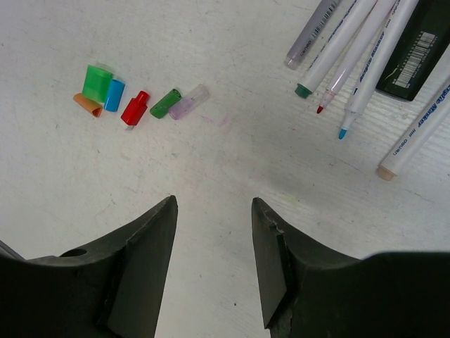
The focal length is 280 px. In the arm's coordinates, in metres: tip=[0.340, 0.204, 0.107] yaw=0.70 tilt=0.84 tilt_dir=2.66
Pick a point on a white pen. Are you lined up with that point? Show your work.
White pen: pixel (382, 59)
Going straight down, the gripper lands at: (259, 180)
Error right in the picture: about 0.084 m
Error up in the picture: about 0.087 m
Picture right, in the arm's axes = (cos(yaw), sin(yaw)) = (cos(0.70), sin(0.70)) = (0.765, 0.644)
Picture up, in the arm's axes = (-sin(yaw), cos(yaw)) = (-0.644, 0.765)
Move = error right * picture right + error up * picture up = 0.084 * (0.765, 0.644) + 0.087 * (-0.644, 0.765) = (0.008, 0.121) m
New position = tip + move = (0.340, 0.204) + (0.008, 0.121) = (0.348, 0.325) m
Distance to move = sqrt(0.008^2 + 0.121^2) = 0.121 m
Lined up (within 0.02 m)? 0.121 >= 0.02, so no
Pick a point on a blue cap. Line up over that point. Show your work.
Blue cap: pixel (116, 86)
Going straight down, the gripper lands at: (259, 180)
Error right in the picture: about -0.142 m
Error up in the picture: about 0.084 m
Picture right, in the arm's axes = (cos(yaw), sin(yaw)) = (cos(0.70), sin(0.70)) = (0.765, 0.644)
Picture up, in the arm's axes = (-sin(yaw), cos(yaw)) = (-0.644, 0.765)
Move = error right * picture right + error up * picture up = -0.142 * (0.765, 0.644) + 0.084 * (-0.644, 0.765) = (-0.163, -0.027) m
New position = tip + move = (0.340, 0.204) + (-0.163, -0.027) = (0.177, 0.177) m
Distance to move = sqrt((-0.163)^2 + (-0.027)^2) = 0.165 m
Already lined up (within 0.02 m)? 0.165 >= 0.02, so no
